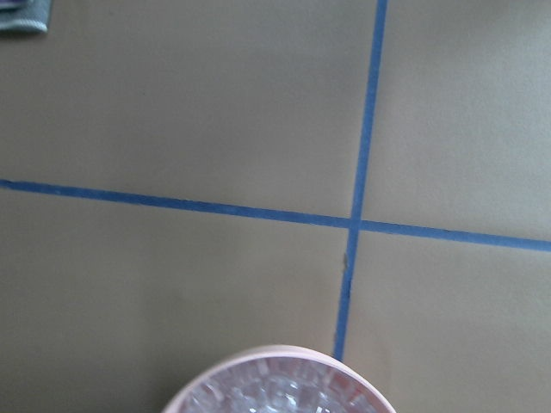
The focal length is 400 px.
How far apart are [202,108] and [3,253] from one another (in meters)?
0.24

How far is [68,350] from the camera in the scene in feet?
1.26

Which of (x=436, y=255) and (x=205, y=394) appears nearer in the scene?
(x=205, y=394)

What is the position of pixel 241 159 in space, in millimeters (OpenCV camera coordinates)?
(-34, -44, 386)

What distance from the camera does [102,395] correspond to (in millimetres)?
383

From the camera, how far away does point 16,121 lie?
1.273 ft

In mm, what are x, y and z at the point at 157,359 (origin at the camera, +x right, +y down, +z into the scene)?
(-114, 148, 383)

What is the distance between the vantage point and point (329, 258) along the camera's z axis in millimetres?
384

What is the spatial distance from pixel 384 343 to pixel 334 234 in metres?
0.12

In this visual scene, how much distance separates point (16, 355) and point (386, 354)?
35.7 centimetres

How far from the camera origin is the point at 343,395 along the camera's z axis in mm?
335

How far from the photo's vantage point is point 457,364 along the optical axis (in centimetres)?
38.2

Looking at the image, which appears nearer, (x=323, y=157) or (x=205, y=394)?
(x=205, y=394)

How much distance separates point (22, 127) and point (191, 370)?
28.8cm

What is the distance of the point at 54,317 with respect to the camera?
1.262 ft

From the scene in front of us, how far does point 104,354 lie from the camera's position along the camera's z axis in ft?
1.26

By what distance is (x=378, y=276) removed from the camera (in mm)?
384

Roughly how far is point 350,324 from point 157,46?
329 millimetres

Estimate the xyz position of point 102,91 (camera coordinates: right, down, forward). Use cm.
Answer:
(-16.9, -11.1, 38.8)

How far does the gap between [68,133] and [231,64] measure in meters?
0.17
